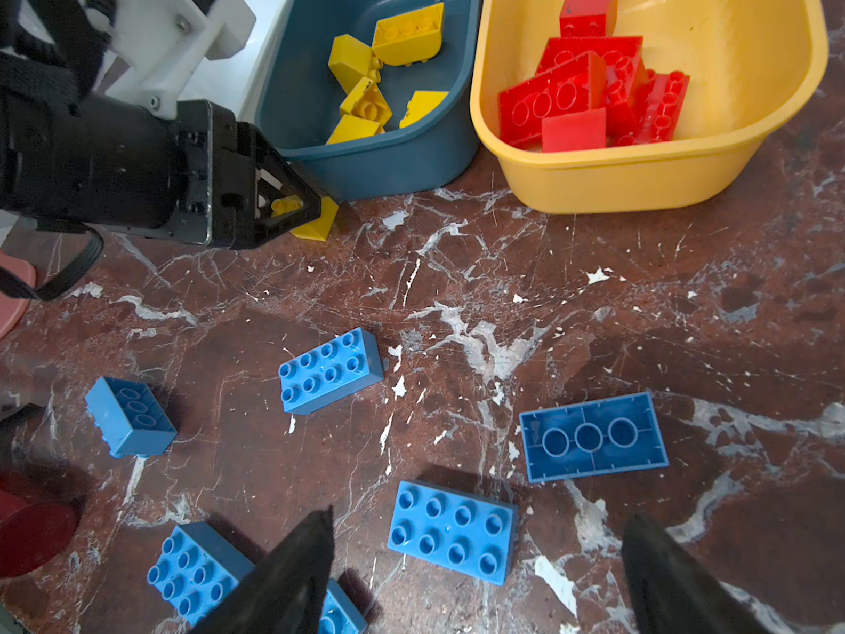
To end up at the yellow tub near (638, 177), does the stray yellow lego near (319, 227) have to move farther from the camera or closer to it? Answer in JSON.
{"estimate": "closer"}

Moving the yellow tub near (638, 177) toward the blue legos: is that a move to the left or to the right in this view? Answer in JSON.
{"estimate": "left"}

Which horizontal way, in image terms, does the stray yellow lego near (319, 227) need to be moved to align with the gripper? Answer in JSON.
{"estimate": "right"}

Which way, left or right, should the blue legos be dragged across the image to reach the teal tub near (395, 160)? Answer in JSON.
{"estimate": "right"}

